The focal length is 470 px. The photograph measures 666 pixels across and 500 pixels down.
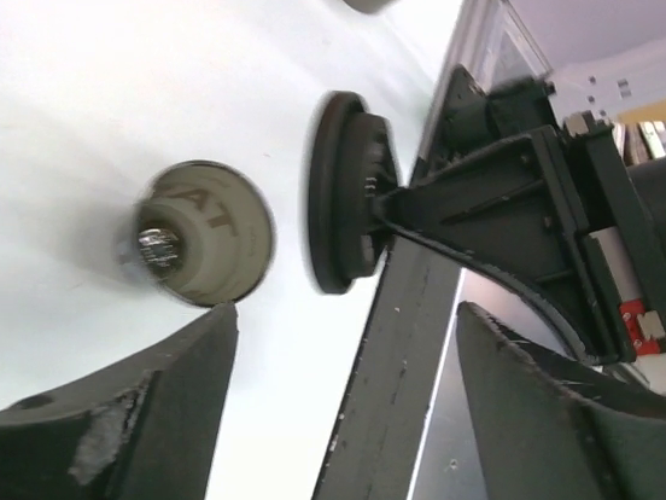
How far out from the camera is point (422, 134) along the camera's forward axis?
574mm

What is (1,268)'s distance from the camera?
0.963 feet

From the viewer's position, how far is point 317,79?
474 mm

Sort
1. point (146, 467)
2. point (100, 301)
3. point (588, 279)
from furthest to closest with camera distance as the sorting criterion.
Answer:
point (100, 301) → point (588, 279) → point (146, 467)

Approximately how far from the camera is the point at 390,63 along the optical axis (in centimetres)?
54.9

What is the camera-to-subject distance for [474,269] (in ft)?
0.723

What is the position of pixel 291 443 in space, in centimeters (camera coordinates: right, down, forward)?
(-3.6, 17.0, 41.1)

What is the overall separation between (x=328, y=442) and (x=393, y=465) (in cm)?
9.1

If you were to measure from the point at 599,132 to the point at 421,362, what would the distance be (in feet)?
1.266

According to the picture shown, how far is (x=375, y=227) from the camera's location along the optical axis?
0.221m

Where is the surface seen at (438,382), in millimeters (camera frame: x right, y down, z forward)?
(123, 153, 539)

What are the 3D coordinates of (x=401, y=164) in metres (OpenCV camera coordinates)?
(0.079, -0.098, 0.544)

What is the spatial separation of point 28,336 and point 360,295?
0.934 feet

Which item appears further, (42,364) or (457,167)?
(42,364)

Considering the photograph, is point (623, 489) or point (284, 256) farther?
point (284, 256)

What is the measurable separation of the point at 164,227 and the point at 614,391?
0.328 m

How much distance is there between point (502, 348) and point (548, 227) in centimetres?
11.3

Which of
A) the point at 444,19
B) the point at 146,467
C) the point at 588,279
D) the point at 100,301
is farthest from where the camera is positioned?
the point at 444,19

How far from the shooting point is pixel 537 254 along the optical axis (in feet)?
0.652

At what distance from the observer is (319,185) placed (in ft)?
0.572

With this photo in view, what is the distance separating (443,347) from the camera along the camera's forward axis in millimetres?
550

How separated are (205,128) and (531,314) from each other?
544mm

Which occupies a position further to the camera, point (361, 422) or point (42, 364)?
point (361, 422)
